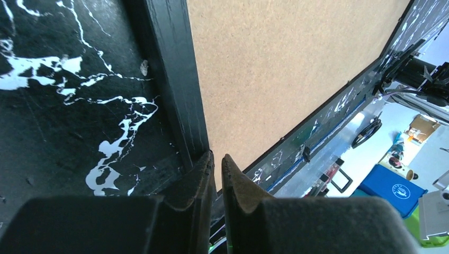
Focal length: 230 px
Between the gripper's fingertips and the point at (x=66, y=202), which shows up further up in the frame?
the gripper's fingertips
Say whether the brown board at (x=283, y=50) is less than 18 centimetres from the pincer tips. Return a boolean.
true
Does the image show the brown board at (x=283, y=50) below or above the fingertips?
above
